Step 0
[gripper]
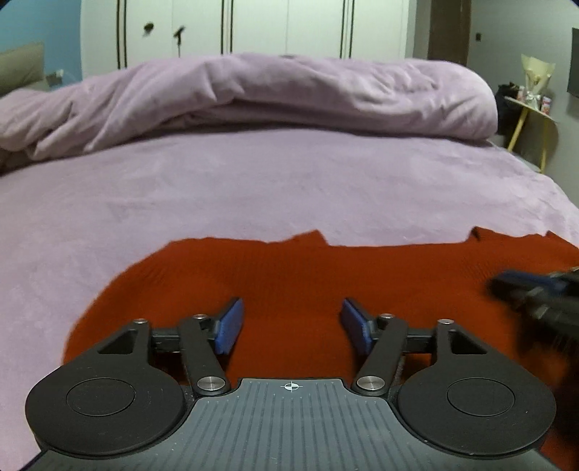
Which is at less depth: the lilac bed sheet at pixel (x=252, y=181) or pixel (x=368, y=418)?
pixel (x=368, y=418)
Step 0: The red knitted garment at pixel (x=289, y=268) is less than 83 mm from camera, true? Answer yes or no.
no
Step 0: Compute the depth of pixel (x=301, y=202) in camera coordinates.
278 mm
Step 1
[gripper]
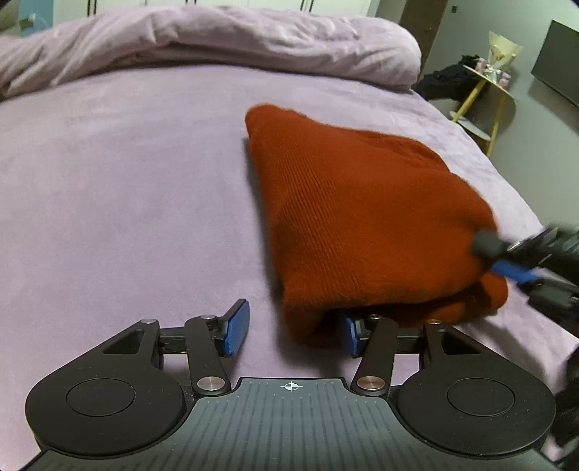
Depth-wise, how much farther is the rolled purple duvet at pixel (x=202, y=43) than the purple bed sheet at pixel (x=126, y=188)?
274 mm
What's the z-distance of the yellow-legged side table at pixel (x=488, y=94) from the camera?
1486 mm
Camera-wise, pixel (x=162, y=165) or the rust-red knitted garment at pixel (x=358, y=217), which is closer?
the rust-red knitted garment at pixel (x=358, y=217)
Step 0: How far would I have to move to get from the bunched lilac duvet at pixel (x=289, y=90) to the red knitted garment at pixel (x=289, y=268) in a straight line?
432 mm
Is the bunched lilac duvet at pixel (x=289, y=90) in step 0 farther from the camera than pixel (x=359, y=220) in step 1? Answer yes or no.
yes
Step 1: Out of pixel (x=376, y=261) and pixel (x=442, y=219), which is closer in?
pixel (x=376, y=261)
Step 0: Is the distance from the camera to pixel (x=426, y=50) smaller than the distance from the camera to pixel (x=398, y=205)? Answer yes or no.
no
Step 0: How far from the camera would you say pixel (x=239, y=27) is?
1352 mm
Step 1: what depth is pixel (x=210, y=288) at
172 mm
